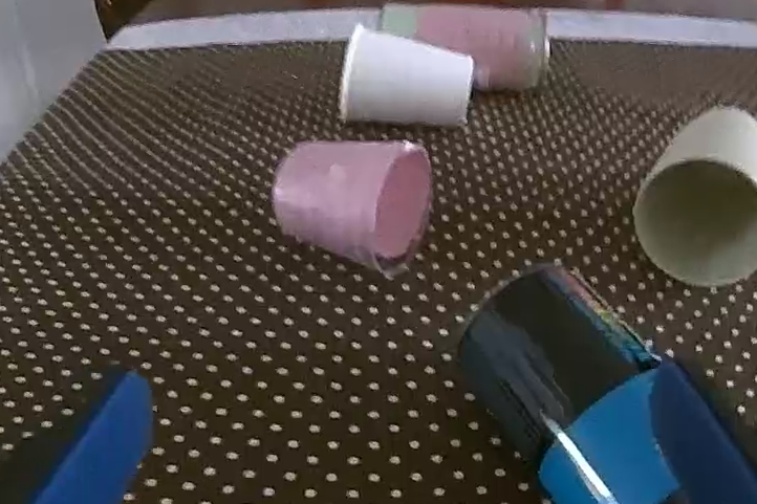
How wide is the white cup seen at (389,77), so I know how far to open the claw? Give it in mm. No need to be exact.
59
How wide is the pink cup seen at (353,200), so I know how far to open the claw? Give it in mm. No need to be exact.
61
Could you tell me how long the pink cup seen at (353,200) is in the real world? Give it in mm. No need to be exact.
87
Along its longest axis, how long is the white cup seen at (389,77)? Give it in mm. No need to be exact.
91
